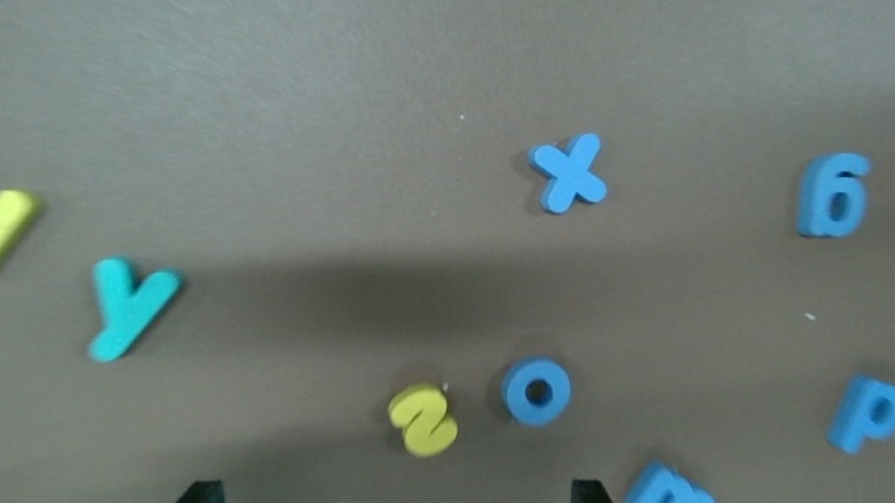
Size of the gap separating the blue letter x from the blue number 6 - 8.8 centimetres
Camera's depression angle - 75°
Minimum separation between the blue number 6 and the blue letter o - 11.2 centimetres
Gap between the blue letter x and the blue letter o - 5.4 centimetres
